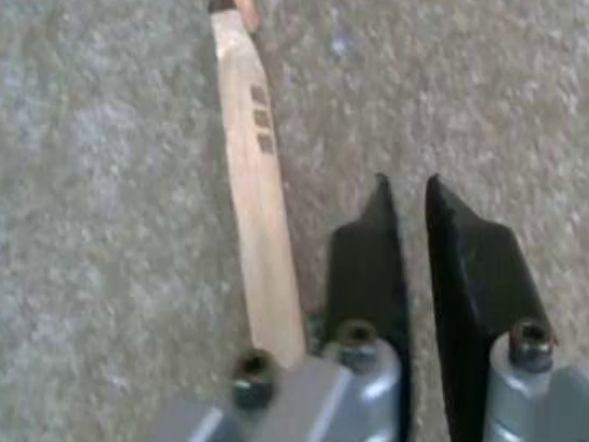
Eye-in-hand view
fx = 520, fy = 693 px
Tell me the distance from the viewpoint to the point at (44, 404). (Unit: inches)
about 7.2 in

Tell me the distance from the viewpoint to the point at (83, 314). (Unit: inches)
about 7.4 in

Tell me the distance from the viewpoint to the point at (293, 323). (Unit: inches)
about 6.3 in

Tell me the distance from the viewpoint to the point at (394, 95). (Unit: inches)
about 7.1 in

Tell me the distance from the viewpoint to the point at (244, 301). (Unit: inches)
about 6.9 in

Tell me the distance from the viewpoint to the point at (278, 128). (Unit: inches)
about 7.4 in

